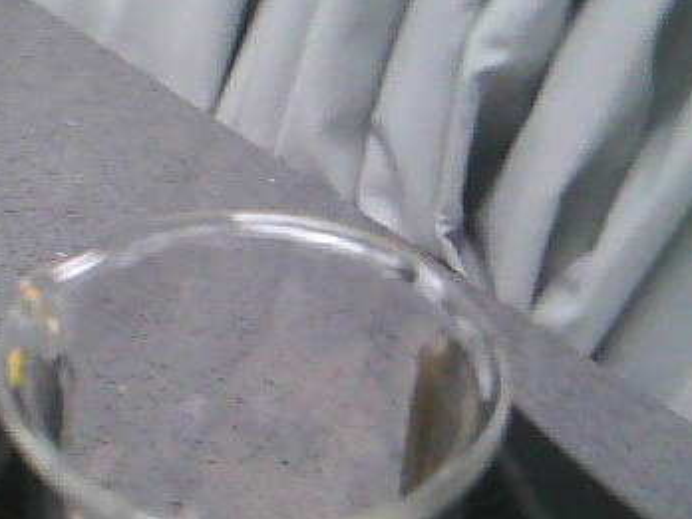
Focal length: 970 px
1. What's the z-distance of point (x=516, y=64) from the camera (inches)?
20.5
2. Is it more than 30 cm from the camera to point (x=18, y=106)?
yes
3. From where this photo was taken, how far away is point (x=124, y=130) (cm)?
59.8
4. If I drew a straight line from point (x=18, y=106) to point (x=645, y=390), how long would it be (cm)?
41.1
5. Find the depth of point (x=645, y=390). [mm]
606
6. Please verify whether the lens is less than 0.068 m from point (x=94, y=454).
no
